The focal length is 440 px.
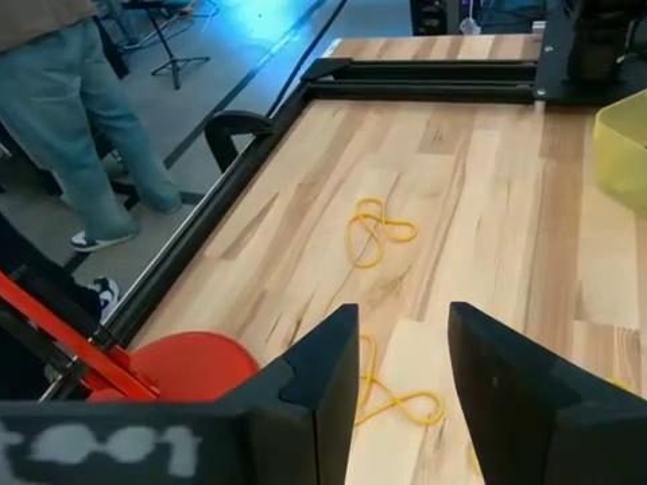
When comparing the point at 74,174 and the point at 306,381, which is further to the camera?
the point at 74,174

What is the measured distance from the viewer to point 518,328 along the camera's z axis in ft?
1.044

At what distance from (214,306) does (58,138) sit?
1.423m

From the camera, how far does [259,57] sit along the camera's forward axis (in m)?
2.865

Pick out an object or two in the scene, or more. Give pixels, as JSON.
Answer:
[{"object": "yellow band", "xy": [392, 402]}]

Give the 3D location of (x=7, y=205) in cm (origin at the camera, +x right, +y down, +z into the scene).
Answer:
(-153.7, -18.0, 229.0)

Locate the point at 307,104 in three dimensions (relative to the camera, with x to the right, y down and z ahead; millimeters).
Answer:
(-20, -195, 623)

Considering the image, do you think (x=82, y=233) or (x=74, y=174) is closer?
(x=74, y=174)

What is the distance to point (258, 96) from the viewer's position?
2.488 meters

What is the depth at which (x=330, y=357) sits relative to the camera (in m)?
0.075

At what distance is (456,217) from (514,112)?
0.611 ft

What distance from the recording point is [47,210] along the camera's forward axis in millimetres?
2161

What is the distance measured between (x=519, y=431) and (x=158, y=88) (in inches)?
124.01

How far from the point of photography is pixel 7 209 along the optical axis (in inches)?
88.96

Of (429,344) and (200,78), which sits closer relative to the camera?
(429,344)

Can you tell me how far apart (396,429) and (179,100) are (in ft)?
8.909

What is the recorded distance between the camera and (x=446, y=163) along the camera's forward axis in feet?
1.529

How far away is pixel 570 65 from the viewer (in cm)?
46.8
